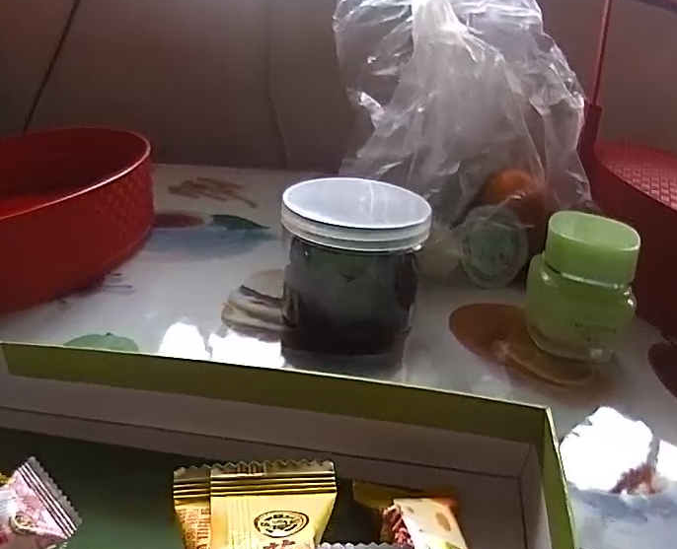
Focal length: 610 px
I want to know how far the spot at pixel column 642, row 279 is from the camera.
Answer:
The image puts the spot at pixel column 642, row 279 at a depth of 34.1 centimetres.
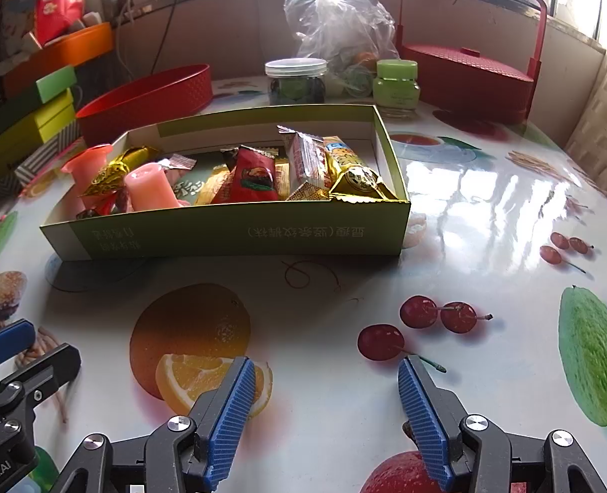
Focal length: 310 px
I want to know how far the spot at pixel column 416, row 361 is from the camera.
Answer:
The image puts the spot at pixel column 416, row 361 at a depth of 10.5 centimetres.
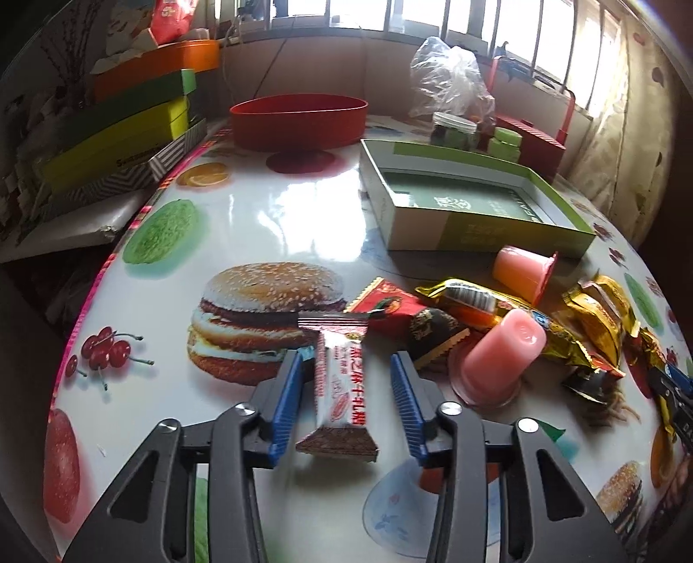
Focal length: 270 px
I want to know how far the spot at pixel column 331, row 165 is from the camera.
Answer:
The image puts the spot at pixel column 331, row 165 at a depth of 28.3 centimetres.
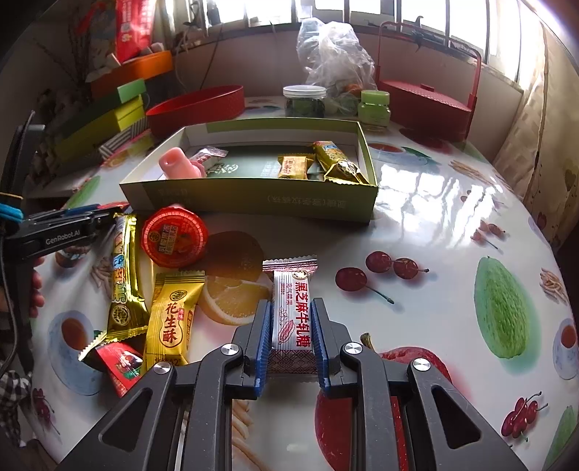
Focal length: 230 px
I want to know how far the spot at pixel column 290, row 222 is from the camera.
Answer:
The image puts the spot at pixel column 290, row 222 at a depth of 18.0 centimetres.
